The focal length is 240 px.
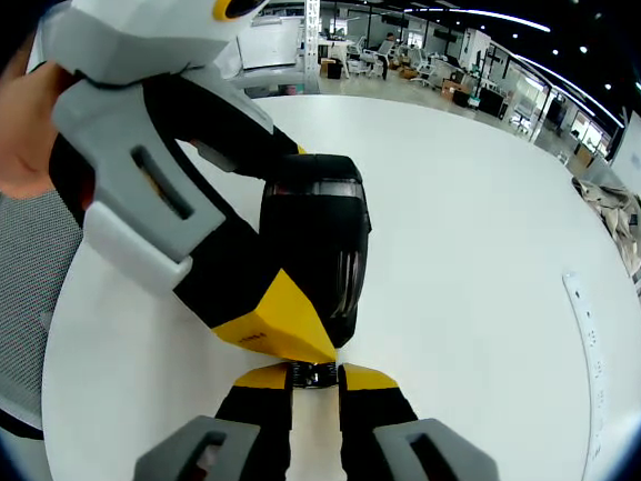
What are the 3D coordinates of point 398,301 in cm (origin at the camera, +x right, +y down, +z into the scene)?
(5.4, 4.1, 15.2)

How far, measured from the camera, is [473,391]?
10.8 cm

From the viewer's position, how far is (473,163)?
28.9 cm

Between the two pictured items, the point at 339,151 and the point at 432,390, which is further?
the point at 339,151

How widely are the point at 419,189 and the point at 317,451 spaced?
0.247 meters

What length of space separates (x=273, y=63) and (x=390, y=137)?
0.900 metres

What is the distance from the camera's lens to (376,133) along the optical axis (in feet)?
1.020

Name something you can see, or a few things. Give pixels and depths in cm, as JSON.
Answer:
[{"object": "black tape measure", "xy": [314, 237], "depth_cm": 8.5}]

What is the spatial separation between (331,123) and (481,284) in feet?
0.964

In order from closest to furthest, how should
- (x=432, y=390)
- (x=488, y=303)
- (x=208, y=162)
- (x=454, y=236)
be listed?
(x=432, y=390), (x=488, y=303), (x=454, y=236), (x=208, y=162)

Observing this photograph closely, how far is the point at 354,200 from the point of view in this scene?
88 mm

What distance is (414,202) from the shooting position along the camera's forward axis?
0.713 feet

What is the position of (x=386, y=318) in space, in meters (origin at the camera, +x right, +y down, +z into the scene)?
(0.043, 0.050, 0.144)

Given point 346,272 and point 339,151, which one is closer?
point 346,272

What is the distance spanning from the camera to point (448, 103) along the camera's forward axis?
117.47 inches

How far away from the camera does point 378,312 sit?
146 millimetres

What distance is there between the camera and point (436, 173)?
0.256 m

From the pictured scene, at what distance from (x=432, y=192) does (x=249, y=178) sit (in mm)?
195
